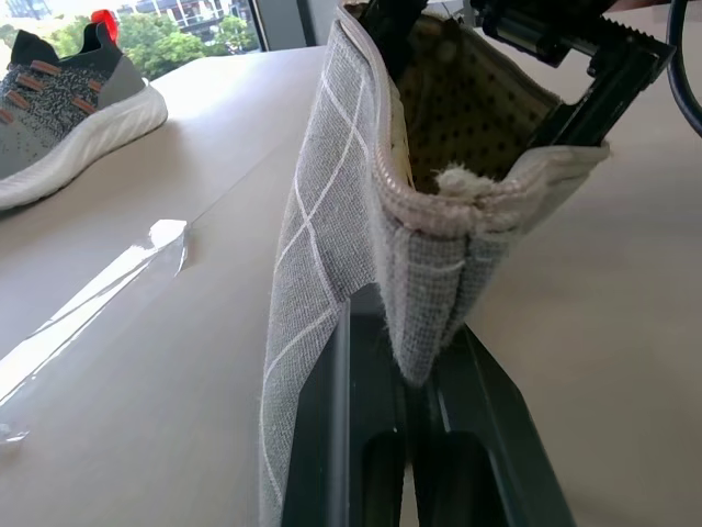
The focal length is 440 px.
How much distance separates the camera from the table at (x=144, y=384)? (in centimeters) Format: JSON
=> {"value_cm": 18.2}
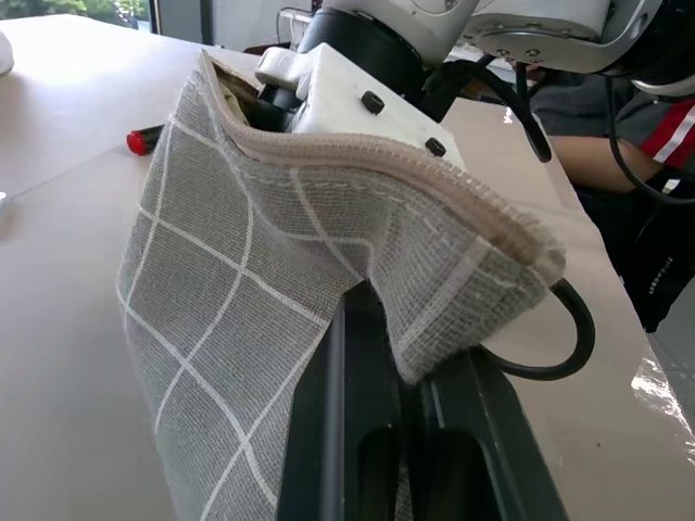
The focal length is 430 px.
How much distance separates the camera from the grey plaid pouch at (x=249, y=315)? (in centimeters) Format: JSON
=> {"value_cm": 11.3}
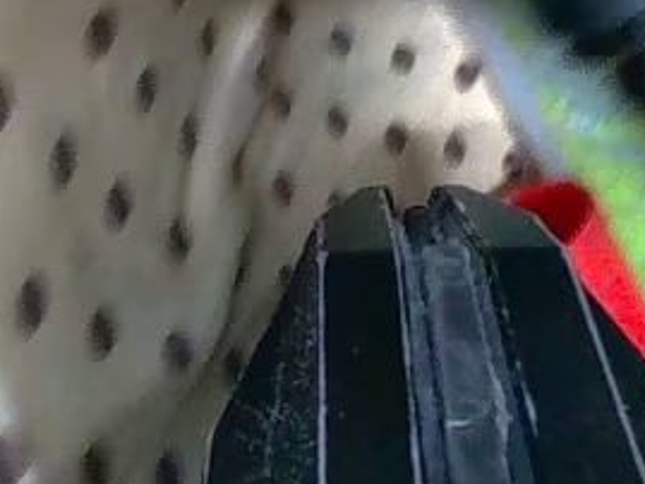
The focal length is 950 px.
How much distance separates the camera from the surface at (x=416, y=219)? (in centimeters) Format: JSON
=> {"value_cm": 8.5}
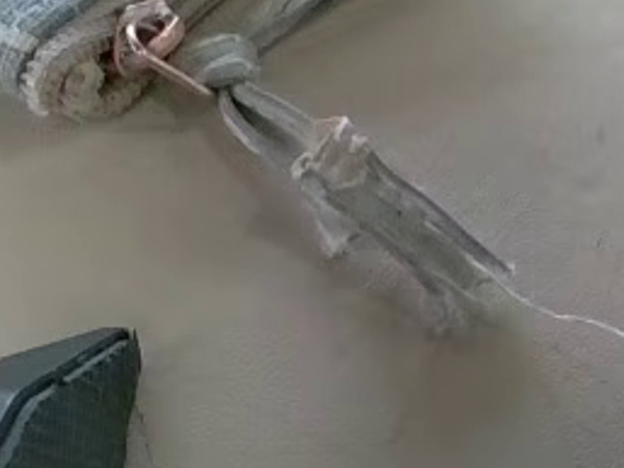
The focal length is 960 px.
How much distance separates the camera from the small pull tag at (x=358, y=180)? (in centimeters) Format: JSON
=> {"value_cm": 10.5}
